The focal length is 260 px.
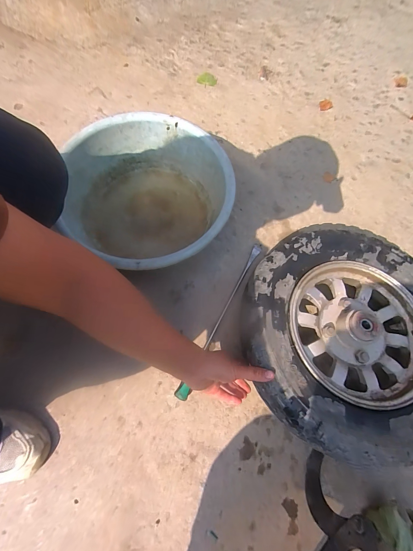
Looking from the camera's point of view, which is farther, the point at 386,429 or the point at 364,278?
the point at 364,278

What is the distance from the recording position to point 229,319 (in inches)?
22.86

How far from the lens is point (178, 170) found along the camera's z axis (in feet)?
2.194

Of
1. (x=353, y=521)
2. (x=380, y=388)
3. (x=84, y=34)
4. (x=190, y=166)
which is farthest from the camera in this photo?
(x=84, y=34)

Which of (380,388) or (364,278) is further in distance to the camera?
(364,278)

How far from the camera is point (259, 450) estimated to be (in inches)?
19.79

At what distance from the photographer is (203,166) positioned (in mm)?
619

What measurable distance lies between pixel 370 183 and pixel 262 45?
57.2cm

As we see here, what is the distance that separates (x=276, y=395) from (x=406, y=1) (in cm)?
136.6

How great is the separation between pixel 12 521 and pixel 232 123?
40.10 inches

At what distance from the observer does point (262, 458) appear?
0.499m

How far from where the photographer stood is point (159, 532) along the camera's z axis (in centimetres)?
45.5

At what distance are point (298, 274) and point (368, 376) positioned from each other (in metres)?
0.217

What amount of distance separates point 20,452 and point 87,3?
1220 millimetres

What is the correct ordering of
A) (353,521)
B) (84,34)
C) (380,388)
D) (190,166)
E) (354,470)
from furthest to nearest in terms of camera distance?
(84,34), (190,166), (354,470), (380,388), (353,521)

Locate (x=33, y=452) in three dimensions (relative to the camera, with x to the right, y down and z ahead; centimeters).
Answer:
(-30.3, 31.0, 45.3)

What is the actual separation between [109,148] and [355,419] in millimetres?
725

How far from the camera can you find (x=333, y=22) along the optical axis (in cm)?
84.8

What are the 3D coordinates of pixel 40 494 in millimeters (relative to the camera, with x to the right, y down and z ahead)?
(-296, 391, 462)

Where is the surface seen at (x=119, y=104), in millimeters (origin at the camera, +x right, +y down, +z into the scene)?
(-257, -506, 763)

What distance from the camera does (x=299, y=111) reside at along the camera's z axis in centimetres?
76.6

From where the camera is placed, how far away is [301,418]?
393 millimetres

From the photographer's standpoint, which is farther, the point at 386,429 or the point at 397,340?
the point at 397,340
